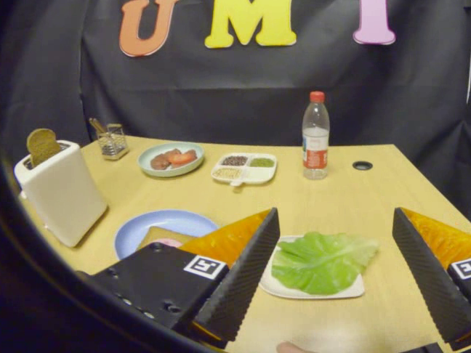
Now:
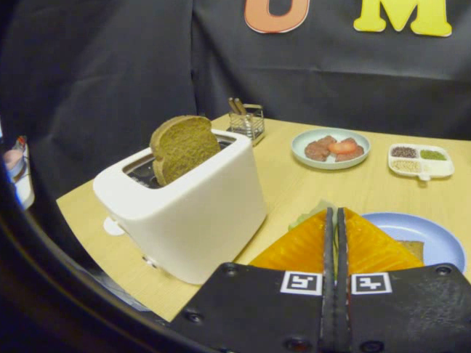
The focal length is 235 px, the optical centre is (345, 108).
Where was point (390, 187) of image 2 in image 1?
[206, 192]
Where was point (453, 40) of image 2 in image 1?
[299, 47]
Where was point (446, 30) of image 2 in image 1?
[290, 39]
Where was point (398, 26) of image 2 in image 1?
[244, 40]
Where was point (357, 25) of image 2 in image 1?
[208, 42]
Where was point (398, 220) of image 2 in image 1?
[188, 219]
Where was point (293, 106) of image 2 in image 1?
[159, 123]
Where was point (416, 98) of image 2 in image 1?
[262, 108]
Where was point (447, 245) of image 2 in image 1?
hidden
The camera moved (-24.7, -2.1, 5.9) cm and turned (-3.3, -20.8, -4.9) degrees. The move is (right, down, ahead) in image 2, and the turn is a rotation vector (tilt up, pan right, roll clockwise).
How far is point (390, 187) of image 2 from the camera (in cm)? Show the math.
Same point in image 1: (206, 192)
Lens distortion: too large to triangulate
Estimated depth ≈ 45.8 cm
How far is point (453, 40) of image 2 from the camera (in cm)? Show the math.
Same point in image 1: (299, 47)
Lens distortion: too large to triangulate
Estimated depth ≈ 74.4 cm
